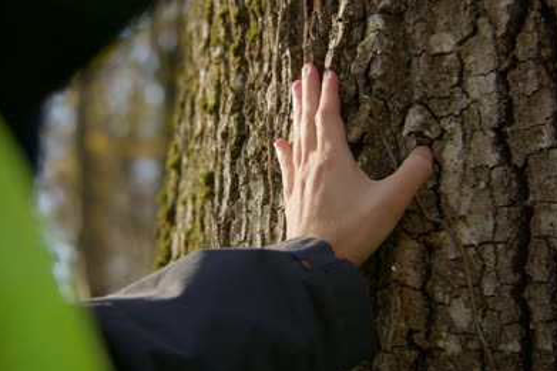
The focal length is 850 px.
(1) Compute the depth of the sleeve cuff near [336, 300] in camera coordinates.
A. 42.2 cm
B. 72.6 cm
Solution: B. 72.6 cm
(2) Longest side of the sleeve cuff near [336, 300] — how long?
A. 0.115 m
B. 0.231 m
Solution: A. 0.115 m
